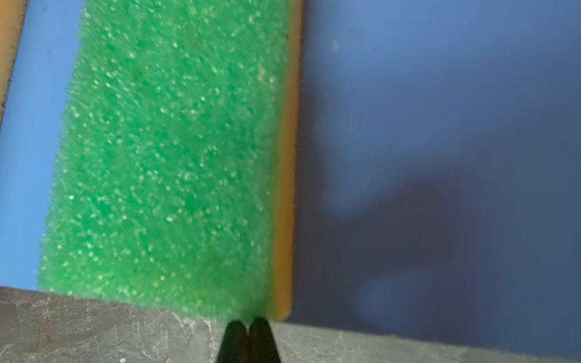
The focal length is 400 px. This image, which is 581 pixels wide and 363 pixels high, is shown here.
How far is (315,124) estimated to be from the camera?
11.7cm

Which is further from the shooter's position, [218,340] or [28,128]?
[218,340]

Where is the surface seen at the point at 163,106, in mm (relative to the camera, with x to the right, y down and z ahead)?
(-35, -19, 105)

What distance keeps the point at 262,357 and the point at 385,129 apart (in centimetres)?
6.1

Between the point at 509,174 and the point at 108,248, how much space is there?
10.1 centimetres

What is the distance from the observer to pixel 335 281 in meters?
0.11

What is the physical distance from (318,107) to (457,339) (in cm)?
6.2

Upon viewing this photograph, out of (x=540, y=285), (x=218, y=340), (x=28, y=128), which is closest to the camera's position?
(x=540, y=285)

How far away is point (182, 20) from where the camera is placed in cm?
10.7

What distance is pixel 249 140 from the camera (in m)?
0.10

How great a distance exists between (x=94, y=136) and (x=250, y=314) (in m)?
0.06

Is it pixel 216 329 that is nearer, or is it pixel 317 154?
pixel 317 154

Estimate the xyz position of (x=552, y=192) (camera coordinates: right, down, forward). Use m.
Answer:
(0.059, 0.001, 0.103)

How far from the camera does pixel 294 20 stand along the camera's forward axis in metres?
0.11

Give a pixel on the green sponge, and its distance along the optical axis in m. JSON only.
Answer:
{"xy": [177, 103], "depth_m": 0.105}

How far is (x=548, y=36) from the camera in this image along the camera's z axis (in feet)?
0.35

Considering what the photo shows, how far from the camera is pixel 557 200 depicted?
10.2cm

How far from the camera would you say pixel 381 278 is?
0.11 m
